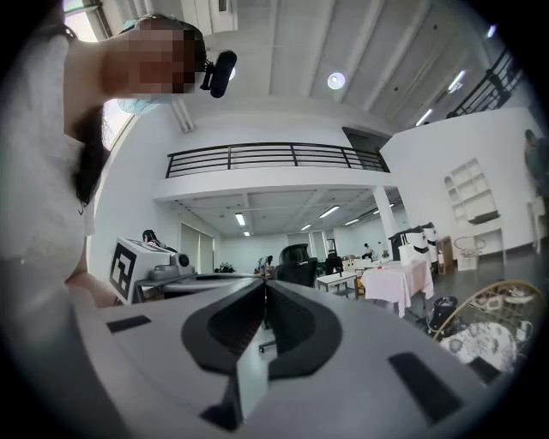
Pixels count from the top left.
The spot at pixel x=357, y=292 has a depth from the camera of 6.7 feet.
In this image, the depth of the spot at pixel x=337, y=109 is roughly 11.2 feet.
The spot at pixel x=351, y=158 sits 9.9 feet from the camera.
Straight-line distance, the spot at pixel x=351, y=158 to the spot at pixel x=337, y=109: 7.3 feet.
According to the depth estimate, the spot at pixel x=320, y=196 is 10.9 feet from the camera.
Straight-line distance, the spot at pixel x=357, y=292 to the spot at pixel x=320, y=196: 8.0 feet.
